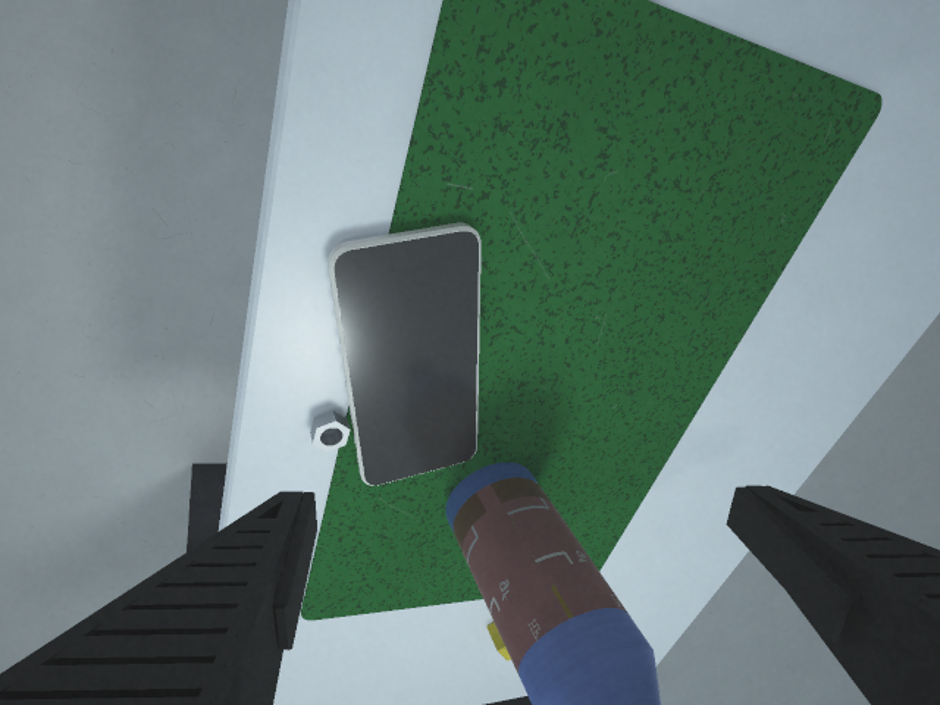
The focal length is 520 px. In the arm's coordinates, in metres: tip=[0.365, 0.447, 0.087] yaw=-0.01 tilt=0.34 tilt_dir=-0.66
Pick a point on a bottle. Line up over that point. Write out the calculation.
Bottle: at (548, 595)
Where the gripper would land: (349, 230)
Gap right in the image ≈ 0.078 m
Gap up in the image ≈ -0.175 m
Image right, in the arm's axes = (cos(yaw), sin(yaw)) = (cos(-0.01), sin(-0.01)) = (1.000, -0.010)
Image up, in the arm's axes = (-sin(yaw), cos(yaw)) = (0.010, 1.000)
Move = gap right · image right + gap up · image up = 0.078 · (1.000, -0.010) + (-0.175) · (0.010, 1.000) = (0.076, -0.176) m
New position = tip + move = (0.365, 0.447) + (0.076, -0.176) = (0.441, 0.271) m
Length of the move = √(0.076² + (-0.176)²) = 0.192 m
Lined up already (within 0.02 m)? 0.192 ≥ 0.02, so no
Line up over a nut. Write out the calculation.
Nut: at (334, 436)
Where the gripper would land: (349, 230)
Gap right in the image ≈ -0.017 m
Gap up in the image ≈ -0.118 m
Image right, in the arm's axes = (cos(yaw), sin(yaw)) = (cos(-0.01), sin(-0.01)) = (1.000, -0.010)
Image up, in the arm's axes = (-sin(yaw), cos(yaw)) = (0.010, 1.000)
Move = gap right · image right + gap up · image up = -0.017 · (1.000, -0.010) + (-0.118) · (0.010, 1.000) = (-0.018, -0.118) m
New position = tip + move = (0.365, 0.447) + (-0.018, -0.118) = (0.347, 0.329) m
Length of the move = √((-0.018)² + (-0.118)²) = 0.119 m
Lined up already (within 0.02 m)? 0.119 ≥ 0.02, so no
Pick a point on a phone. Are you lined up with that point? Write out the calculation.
Phone: at (410, 347)
Where the gripper would land: (349, 230)
Gap right in the image ≈ 0.028 m
Gap up in the image ≈ -0.063 m
Image right, in the arm's axes = (cos(yaw), sin(yaw)) = (cos(-0.01), sin(-0.01)) = (1.000, -0.010)
Image up, in the arm's axes = (-sin(yaw), cos(yaw)) = (0.010, 1.000)
Move = gap right · image right + gap up · image up = 0.028 · (1.000, -0.010) + (-0.063) · (0.010, 1.000) = (0.027, -0.063) m
New position = tip + move = (0.365, 0.447) + (0.027, -0.063) = (0.392, 0.384) m
Length of the move = √(0.027² + (-0.063)²) = 0.069 m
Lined up (within 0.02 m)? 0.069 ≥ 0.02, so no
